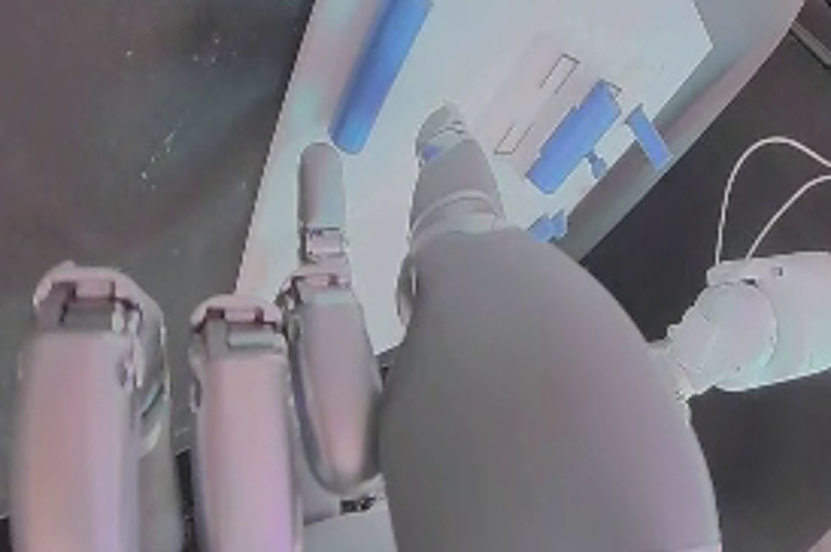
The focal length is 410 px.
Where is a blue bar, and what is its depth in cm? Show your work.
Position in the image: (577, 138)
Endpoints: (537, 186), (611, 94)
Size in pixels = √((611 - 537)² + (186 - 94)²) = 118 px
Real size ≈ 5.9 cm
Depth = focal length · real size / size in pixels = 410 · 5.9 / 118 = 20.5 cm
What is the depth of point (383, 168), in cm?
18.4
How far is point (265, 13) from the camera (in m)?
0.10
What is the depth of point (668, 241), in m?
0.72
